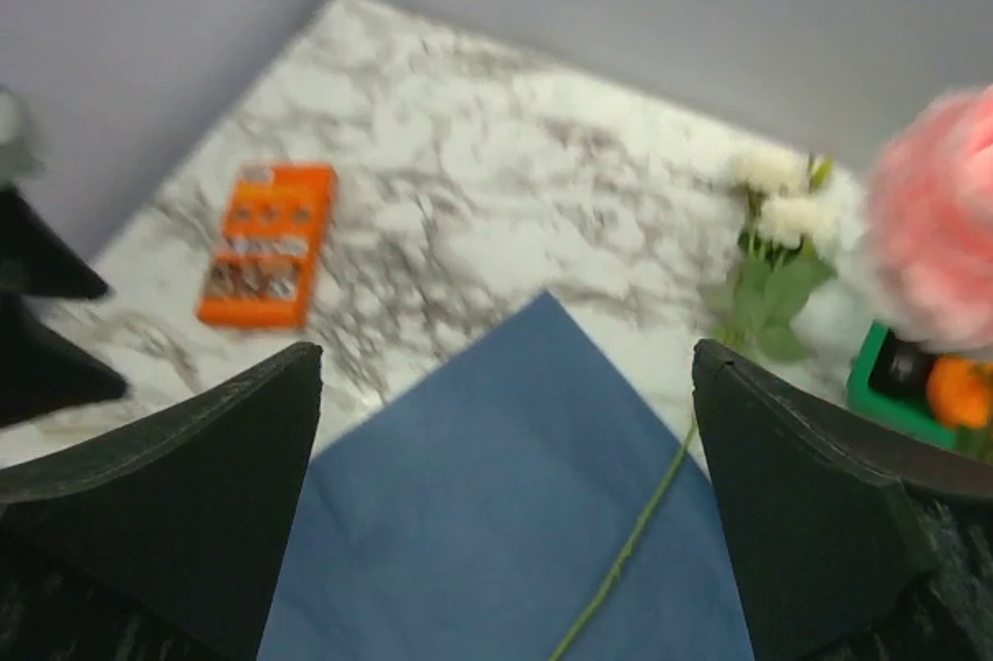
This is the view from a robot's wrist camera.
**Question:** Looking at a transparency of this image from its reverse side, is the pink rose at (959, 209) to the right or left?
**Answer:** Left

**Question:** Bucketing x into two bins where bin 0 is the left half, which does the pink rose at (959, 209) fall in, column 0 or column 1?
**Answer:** Column 1

